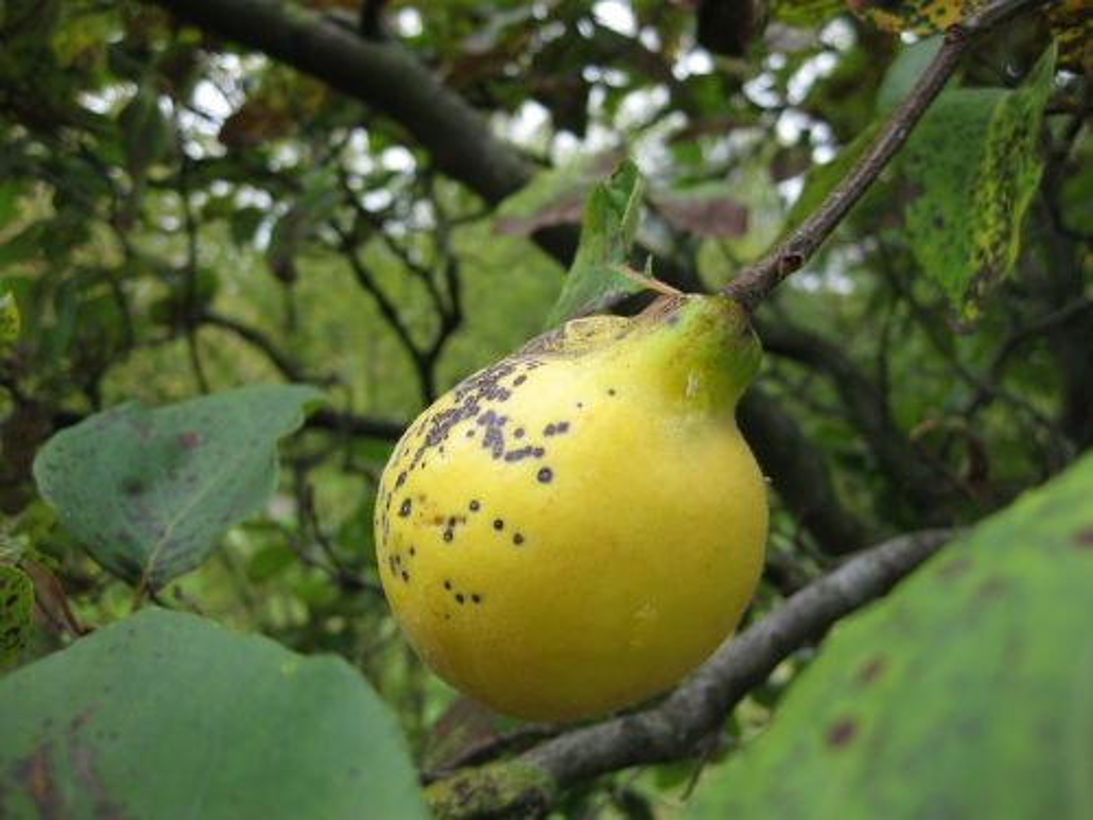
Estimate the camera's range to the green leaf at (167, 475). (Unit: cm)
45.6 cm

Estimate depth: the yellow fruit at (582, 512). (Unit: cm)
33.0 cm

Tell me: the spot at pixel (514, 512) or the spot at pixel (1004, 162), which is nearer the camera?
The spot at pixel (514, 512)

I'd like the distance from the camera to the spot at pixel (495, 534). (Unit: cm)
33.3 cm

